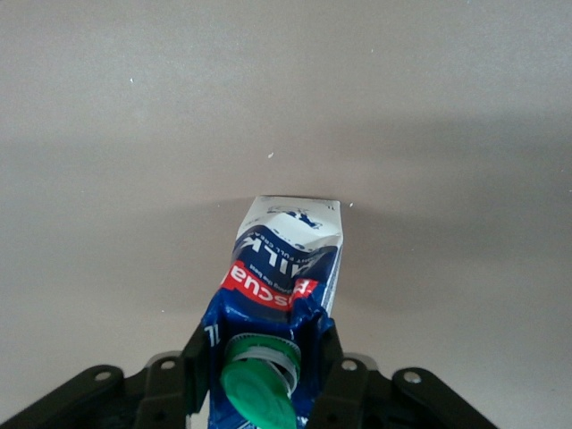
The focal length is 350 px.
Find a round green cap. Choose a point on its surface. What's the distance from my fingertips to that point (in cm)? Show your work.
Where the fingertips would meet: at (267, 349), depth ≈ 16.4 cm
Round green cap: at (255, 389), depth ≈ 13.0 cm
Forward = object depth - fingertip depth = 13.0 - 16.4 = -3.4 cm
Right of the fingertips ≈ -0.2 cm
Down from the fingertips ≈ 0.2 cm
Straight-line distance = √(forward² + right² + down²) = √((-3.4)² + (-0.2)² + 0.2²) = 3.4 cm
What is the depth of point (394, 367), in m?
0.367
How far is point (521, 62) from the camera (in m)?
0.265
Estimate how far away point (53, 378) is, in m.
0.403
